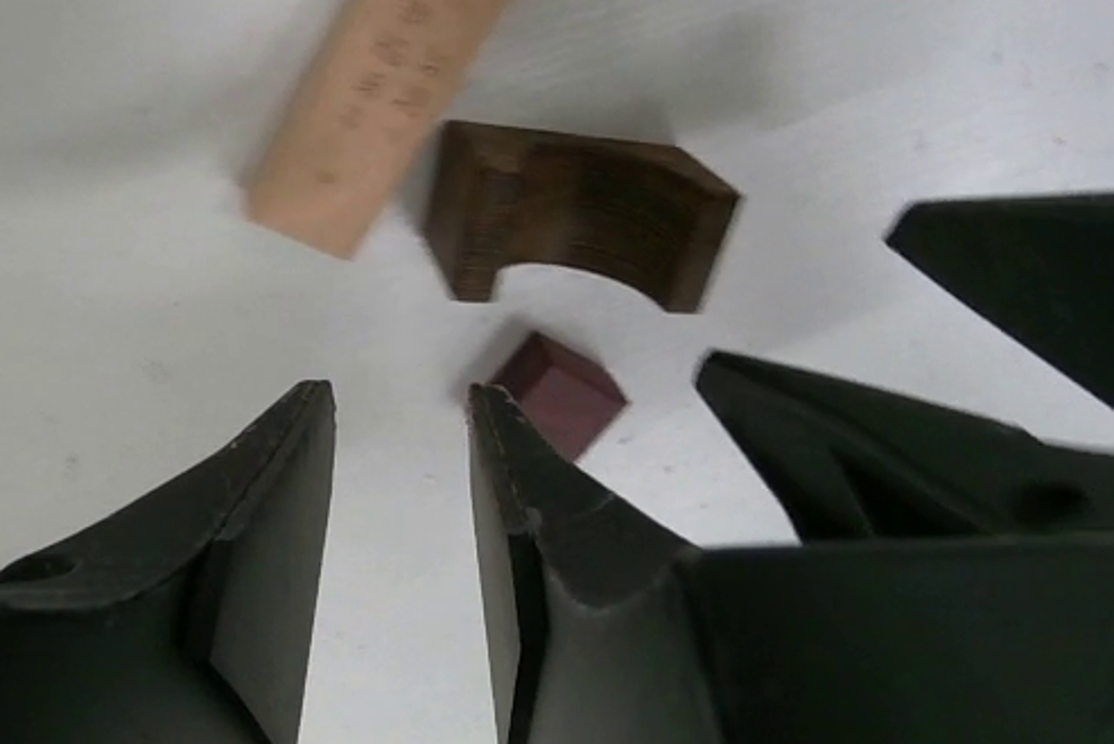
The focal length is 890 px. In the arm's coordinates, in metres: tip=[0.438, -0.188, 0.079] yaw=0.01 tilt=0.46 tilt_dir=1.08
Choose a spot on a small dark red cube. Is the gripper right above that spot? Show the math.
Small dark red cube: at (559, 390)
Where the gripper would land: (340, 251)
Offset right in the image ≈ 0.051 m
Offset up in the image ≈ -0.038 m
Image right, in the arm's axes = (cos(yaw), sin(yaw)) = (cos(0.01), sin(0.01)) = (1.000, 0.010)
Image up, in the arm's axes = (-sin(yaw), cos(yaw)) = (-0.010, 1.000)
Move = offset right × image right + offset up × image up = 0.051 × (1.000, 0.010) + (-0.038) × (-0.010, 1.000) = (0.051, -0.037) m
Target = tip + move = (0.438, -0.188) + (0.051, -0.037) = (0.489, -0.225) m
Length of the move = √(0.051² + (-0.037)²) = 0.063 m
Lined up (within 0.02 m)? 0.063 ≥ 0.02, so no
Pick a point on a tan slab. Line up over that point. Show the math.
Tan slab: at (389, 59)
Where the gripper would land: (340, 251)
Offset right in the image ≈ 0.009 m
Offset up in the image ≈ 0.046 m
Image right, in the arm's axes = (cos(yaw), sin(yaw)) = (cos(0.01), sin(0.01)) = (1.000, 0.010)
Image up, in the arm's axes = (-sin(yaw), cos(yaw)) = (-0.010, 1.000)
Move = offset right × image right + offset up × image up = 0.009 × (1.000, 0.010) + 0.046 × (-0.010, 1.000) = (0.009, 0.046) m
Target = tip + move = (0.438, -0.188) + (0.009, 0.046) = (0.447, -0.142) m
Length of the move = √(0.009² + 0.046²) = 0.047 m
Lined up already (within 0.02 m)? 0.047 ≥ 0.02, so no
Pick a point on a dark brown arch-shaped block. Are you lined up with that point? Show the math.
Dark brown arch-shaped block: at (581, 213)
Where the gripper would land: (340, 251)
Offset right in the image ≈ 0.051 m
Offset up in the image ≈ 0.010 m
Image right, in the arm's axes = (cos(yaw), sin(yaw)) = (cos(0.01), sin(0.01)) = (1.000, 0.010)
Image up, in the arm's axes = (-sin(yaw), cos(yaw)) = (-0.010, 1.000)
Move = offset right × image right + offset up × image up = 0.051 × (1.000, 0.010) + 0.010 × (-0.010, 1.000) = (0.051, 0.011) m
Target = tip + move = (0.438, -0.188) + (0.051, 0.011) = (0.489, -0.177) m
Length of the move = √(0.051² + 0.011²) = 0.052 m
Lined up (within 0.02 m)? 0.052 ≥ 0.02, so no
